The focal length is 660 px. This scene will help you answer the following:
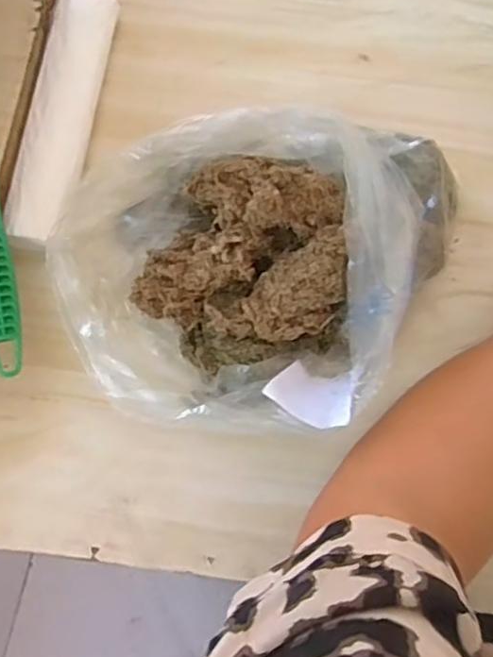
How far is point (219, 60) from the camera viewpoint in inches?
18.33

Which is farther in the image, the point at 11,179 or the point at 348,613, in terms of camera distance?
the point at 11,179

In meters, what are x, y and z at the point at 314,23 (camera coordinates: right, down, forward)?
(0.049, -0.224, 0.474)

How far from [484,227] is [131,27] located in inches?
11.33

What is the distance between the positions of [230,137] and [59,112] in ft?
0.440

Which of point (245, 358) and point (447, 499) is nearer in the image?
point (447, 499)

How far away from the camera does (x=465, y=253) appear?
433 mm

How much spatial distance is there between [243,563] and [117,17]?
37.7cm

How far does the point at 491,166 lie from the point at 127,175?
0.817 ft

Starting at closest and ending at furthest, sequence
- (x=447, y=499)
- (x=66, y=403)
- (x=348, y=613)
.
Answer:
(x=348, y=613)
(x=447, y=499)
(x=66, y=403)

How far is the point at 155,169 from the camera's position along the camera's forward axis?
1.263ft

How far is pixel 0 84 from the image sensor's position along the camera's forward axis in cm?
42.0

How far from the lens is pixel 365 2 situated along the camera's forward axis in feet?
1.586

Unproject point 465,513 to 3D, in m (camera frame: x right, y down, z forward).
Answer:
(0.107, 0.090, 0.323)

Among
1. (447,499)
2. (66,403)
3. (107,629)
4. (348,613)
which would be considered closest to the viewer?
(348,613)

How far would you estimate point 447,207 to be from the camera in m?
0.401

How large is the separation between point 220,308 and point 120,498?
0.131 metres

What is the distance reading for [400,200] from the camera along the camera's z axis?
35.9 centimetres

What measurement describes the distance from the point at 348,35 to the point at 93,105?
192 millimetres

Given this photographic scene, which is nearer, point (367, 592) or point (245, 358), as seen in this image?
point (367, 592)

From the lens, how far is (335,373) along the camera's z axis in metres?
0.382

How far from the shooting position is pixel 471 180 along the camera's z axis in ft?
1.459

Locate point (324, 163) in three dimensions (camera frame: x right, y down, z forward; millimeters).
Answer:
(47, -99, 391)
